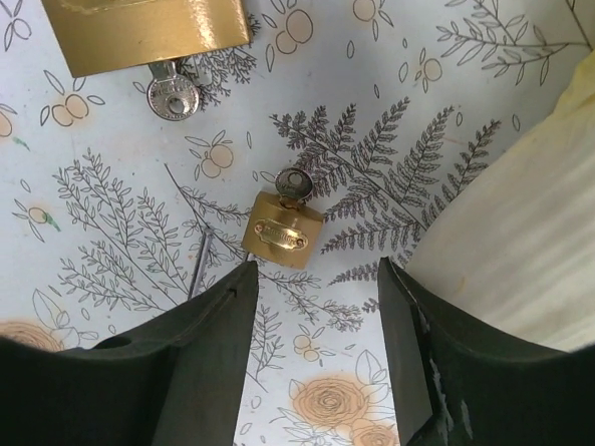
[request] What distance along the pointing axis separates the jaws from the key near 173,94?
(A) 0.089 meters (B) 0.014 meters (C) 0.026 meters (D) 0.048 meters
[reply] D
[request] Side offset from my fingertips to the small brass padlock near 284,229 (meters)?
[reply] left 0.014 meters
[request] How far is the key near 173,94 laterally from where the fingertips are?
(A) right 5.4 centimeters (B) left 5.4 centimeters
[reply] B
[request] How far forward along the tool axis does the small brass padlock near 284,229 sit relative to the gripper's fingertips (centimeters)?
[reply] 2.1 centimeters
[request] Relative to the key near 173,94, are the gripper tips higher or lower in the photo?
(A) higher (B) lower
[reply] B
